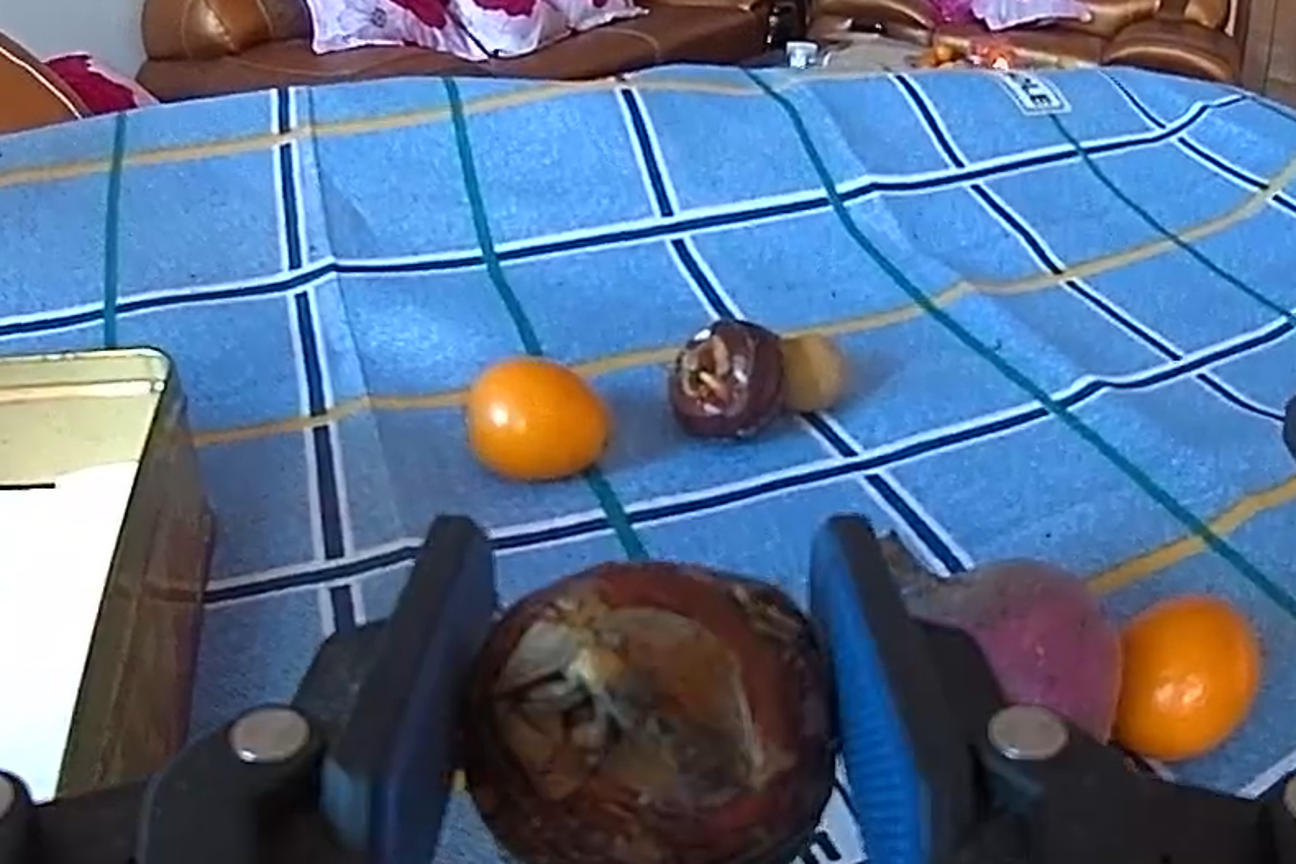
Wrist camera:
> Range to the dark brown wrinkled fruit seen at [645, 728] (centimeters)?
9.2 cm
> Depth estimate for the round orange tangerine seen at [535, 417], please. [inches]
11.1 in
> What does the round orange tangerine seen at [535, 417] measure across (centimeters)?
4.1 cm
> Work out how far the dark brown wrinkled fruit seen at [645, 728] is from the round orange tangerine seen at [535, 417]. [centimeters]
19.1 cm
